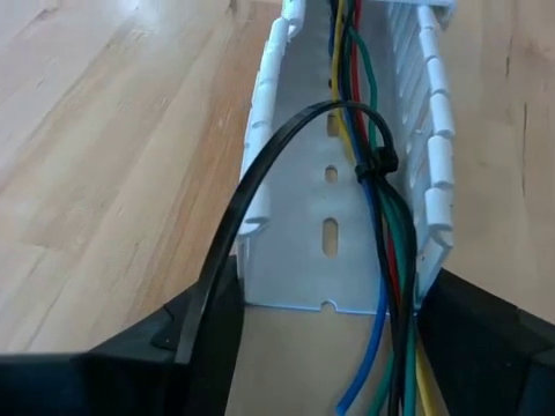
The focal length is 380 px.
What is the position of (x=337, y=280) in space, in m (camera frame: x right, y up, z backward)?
(0.018, -0.022, -0.111)

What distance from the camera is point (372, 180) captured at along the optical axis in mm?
118

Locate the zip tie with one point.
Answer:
(242, 199)

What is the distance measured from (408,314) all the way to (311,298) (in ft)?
0.091

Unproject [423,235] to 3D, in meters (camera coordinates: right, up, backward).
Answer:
(0.035, -0.007, -0.088)

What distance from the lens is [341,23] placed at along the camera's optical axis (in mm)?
150

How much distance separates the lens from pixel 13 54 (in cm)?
14.8

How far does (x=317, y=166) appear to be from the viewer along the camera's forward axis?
0.420 ft

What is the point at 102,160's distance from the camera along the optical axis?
0.414 feet

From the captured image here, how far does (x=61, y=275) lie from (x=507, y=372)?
0.362ft

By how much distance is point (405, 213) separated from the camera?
0.353 feet

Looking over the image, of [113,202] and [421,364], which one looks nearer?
[421,364]

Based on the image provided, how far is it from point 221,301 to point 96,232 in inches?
2.20

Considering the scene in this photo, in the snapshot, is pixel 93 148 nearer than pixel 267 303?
No

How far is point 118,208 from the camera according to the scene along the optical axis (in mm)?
118

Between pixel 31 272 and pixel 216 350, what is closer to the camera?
pixel 216 350

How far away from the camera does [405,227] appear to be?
0.106 m

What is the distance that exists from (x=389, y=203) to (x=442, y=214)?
0.110 feet
